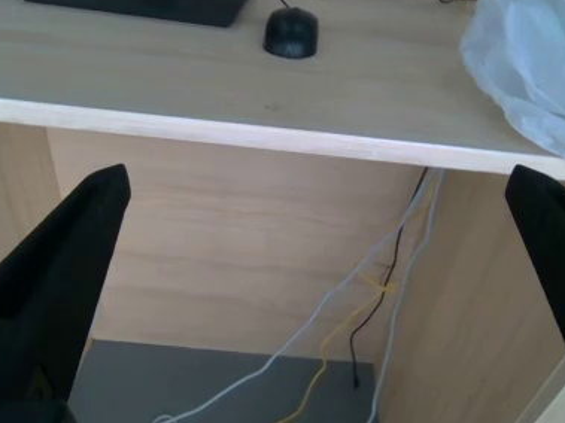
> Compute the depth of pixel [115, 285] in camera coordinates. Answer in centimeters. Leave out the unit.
109.9
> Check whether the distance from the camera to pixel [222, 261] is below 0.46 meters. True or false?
false
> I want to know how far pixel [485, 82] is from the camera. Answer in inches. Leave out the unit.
14.2
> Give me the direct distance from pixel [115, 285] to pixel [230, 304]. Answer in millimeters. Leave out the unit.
264
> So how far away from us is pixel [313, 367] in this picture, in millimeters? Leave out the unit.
1156
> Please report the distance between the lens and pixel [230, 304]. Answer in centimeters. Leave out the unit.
110.6
